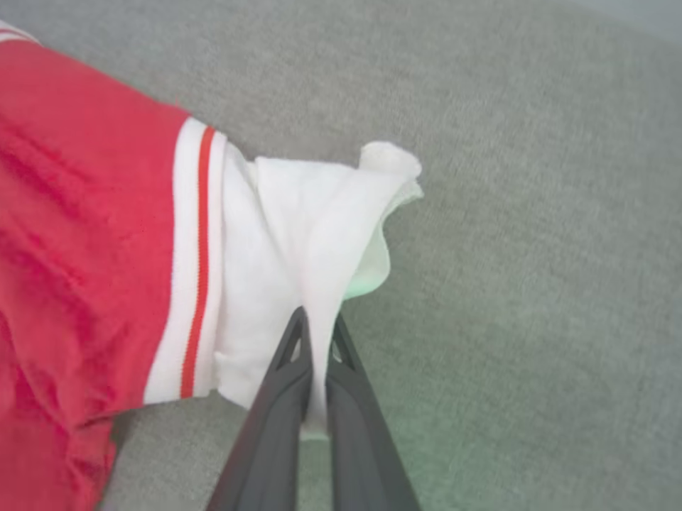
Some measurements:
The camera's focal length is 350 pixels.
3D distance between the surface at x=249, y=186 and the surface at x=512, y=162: 120 millimetres
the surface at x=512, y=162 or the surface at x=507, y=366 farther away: The surface at x=512, y=162
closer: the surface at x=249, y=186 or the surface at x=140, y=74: The surface at x=249, y=186
